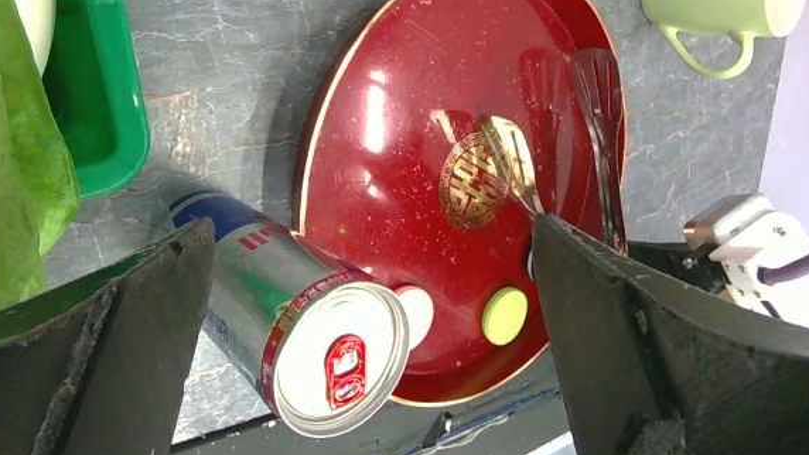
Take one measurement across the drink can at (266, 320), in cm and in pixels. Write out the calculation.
True size ≈ 4.6 cm
Edge pixels: (236, 366), (316, 247)
Apparent size = √((316 − 236)² + (366 − 247)²) = 143 px
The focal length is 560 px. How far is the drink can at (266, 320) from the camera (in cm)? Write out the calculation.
Distance = focal length × true size ÷ apparent size = 560 × 4.6 ÷ 143 = 18.0 cm
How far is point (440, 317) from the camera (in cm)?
38.8
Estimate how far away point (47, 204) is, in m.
0.165
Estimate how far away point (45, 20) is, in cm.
18.0
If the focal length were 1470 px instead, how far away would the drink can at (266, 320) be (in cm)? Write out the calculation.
Distance = focal length × true size ÷ apparent size = 1470 × 4.6 ÷ 143 = 47.3 cm
